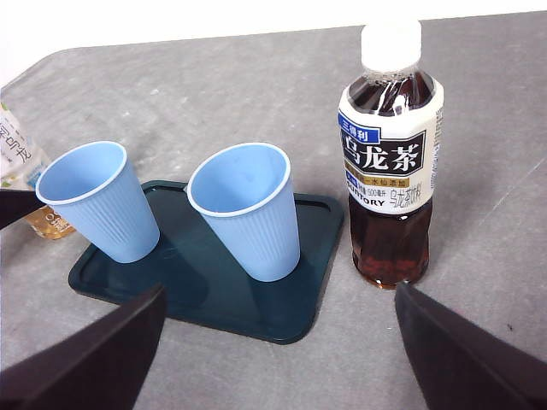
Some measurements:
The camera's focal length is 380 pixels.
how far forward must the claw go to be level with the dark tray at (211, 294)
In inches, please.

7.6 inches

how far forward must the claw go to be level with the bottle at (390, 110)
In inches, please.

4.2 inches

Tell me if the tool tip is pointed at the bottle at (390, 110) with no more than 2 inches of miss.

No

